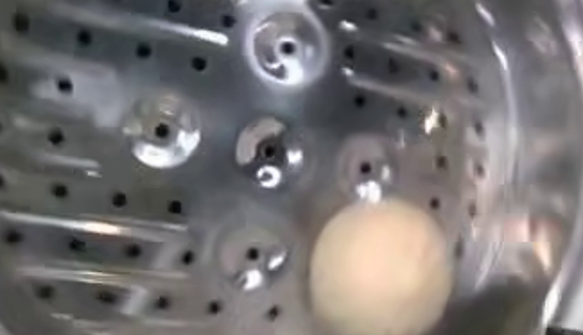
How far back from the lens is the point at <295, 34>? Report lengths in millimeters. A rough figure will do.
Around 304 millimetres.
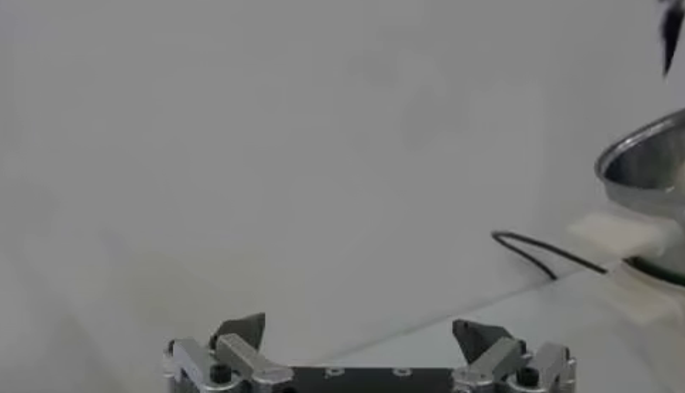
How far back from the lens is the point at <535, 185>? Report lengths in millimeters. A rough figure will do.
Around 672 millimetres.
